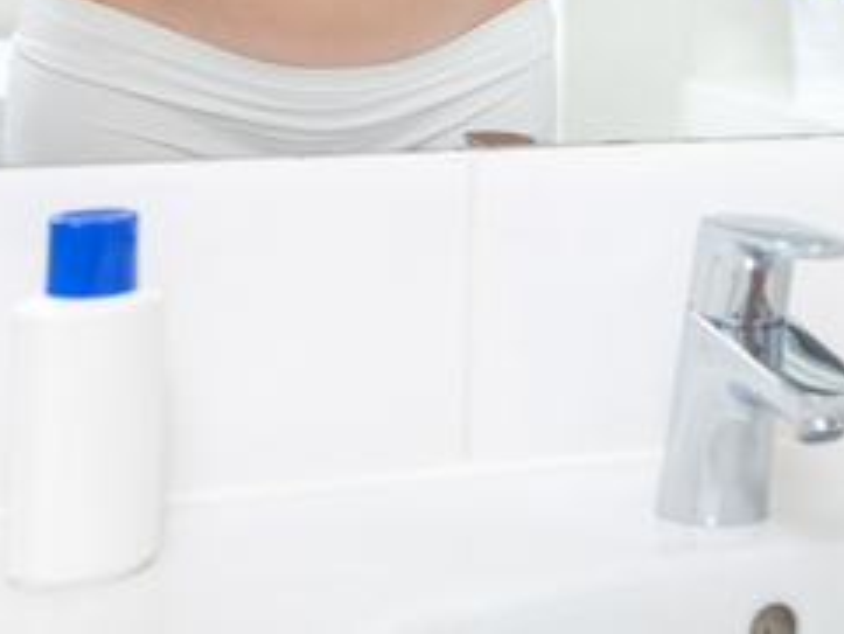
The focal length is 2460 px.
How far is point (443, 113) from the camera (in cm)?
127.1
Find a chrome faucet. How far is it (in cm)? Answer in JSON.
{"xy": [747, 373], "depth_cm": 119.5}
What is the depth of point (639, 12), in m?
1.362
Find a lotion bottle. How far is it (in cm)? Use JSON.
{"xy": [85, 411], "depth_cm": 113.6}
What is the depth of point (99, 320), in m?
1.135
